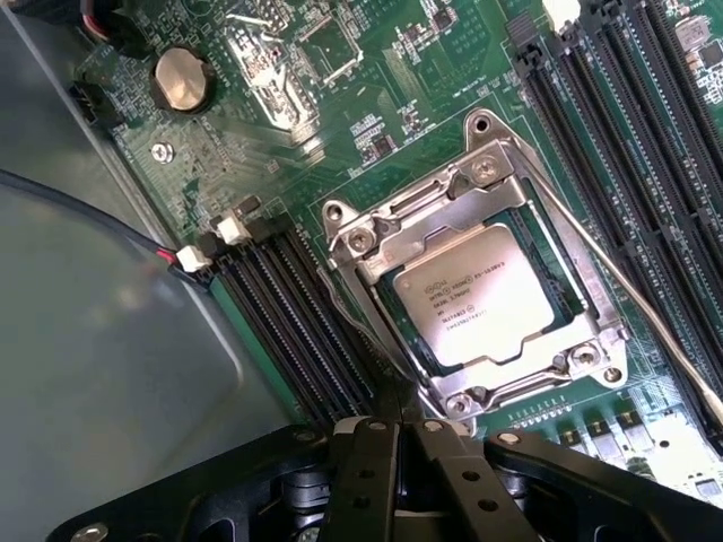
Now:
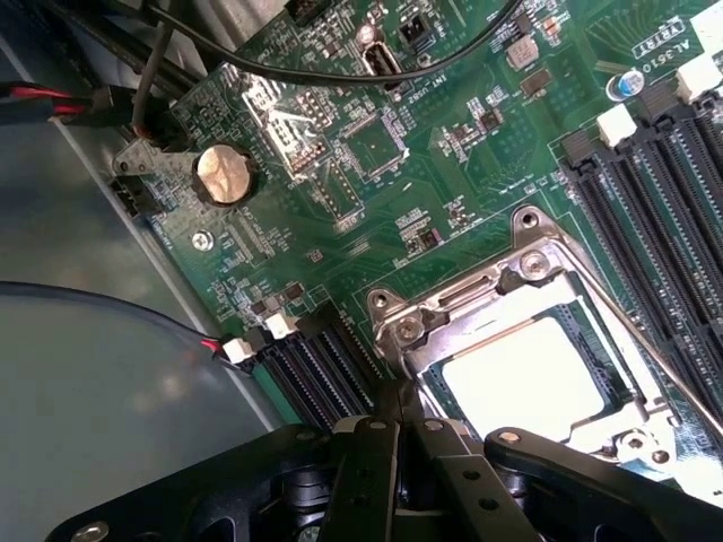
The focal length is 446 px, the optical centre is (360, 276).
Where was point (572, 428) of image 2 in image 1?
[523, 342]
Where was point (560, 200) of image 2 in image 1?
[513, 102]
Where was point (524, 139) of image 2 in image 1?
[477, 38]
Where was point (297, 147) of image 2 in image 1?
[254, 52]
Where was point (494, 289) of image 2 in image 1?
[444, 194]
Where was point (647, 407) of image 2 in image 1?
[600, 322]
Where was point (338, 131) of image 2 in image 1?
[293, 34]
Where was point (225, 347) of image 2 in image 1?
[179, 255]
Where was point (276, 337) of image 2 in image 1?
[227, 242]
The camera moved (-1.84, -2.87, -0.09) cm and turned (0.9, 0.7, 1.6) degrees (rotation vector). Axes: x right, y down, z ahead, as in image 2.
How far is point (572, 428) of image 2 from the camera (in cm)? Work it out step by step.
Same point in image 1: (523, 342)
Lens distortion: small
With the camera's turn undone = (523, 342) rotated by (-0.9, -0.7, -1.6) degrees = (519, 344)
Shift in y = 344 - 428 = -84 px
Pixels from centre = 344 - 276 = 68 px
Depth = (focal length * move down - pixels from centre * move ahead) / shift = (446 * (-2.87) - 68 * (-0.09)) / (-84) = (-1280.02 - (-6.12)) / (-84) = -1273.9 / (-84) = 15.2 cm
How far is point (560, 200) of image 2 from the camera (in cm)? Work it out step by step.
Same point in image 1: (513, 102)
Lens distortion: small
With the camera's turn undone = (513, 102) rotated by (-0.9, -0.7, -1.6) degrees = (501, 107)
Shift in y = 107 - 200 = -93 px
Pixels from centre = 107 - 276 = -169 px
Depth = (focal length * move down - pixels from centre * move ahead) / shift = (446 * (-2.87) - (-169) * (-0.09)) / (-93) = (-1280.02 - 15.21) / (-93) = -1295.23 / (-93) = 13.9 cm
